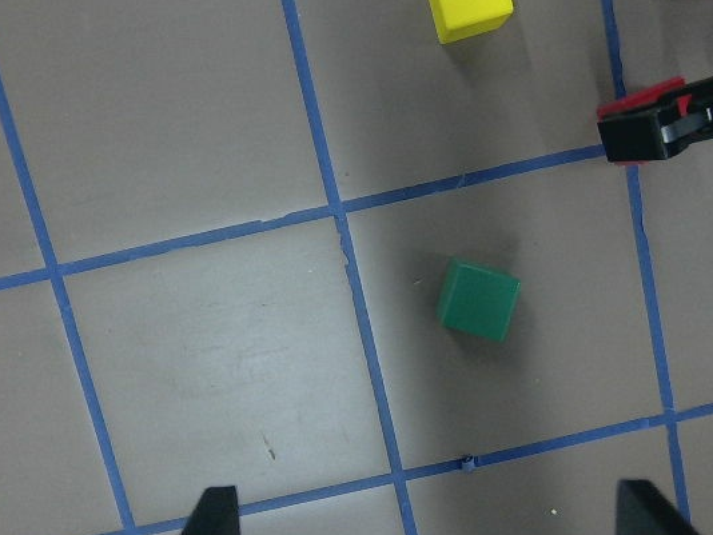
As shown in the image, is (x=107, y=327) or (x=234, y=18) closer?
(x=234, y=18)

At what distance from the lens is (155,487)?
539mm

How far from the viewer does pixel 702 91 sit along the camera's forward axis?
34.7cm

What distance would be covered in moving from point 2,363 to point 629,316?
0.527 meters

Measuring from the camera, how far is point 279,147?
0.497 metres

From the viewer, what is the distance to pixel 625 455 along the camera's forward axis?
0.529 metres

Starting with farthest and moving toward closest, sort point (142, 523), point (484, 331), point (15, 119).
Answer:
1. point (142, 523)
2. point (15, 119)
3. point (484, 331)

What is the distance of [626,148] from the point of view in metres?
0.373

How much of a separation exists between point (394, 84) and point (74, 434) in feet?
1.301

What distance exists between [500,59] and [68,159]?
13.81 inches

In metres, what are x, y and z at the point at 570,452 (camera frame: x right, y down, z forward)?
(0.185, 0.161, 0.529)

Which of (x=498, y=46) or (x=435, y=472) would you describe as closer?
(x=498, y=46)

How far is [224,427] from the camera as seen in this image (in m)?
0.530

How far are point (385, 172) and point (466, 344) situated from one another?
0.159m

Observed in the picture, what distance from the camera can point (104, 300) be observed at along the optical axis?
51.6 cm

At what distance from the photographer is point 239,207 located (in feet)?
1.655

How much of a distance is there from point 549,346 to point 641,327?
0.258 feet

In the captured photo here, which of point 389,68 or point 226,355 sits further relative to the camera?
point 226,355

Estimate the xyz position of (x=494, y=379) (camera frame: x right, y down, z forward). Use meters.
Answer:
(0.117, 0.095, 0.521)

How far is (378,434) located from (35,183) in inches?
13.70

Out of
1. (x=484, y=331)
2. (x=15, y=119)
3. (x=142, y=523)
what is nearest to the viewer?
(x=484, y=331)

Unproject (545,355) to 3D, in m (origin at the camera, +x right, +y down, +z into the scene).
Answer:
(0.159, 0.074, 0.517)

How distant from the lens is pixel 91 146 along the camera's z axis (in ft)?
1.638
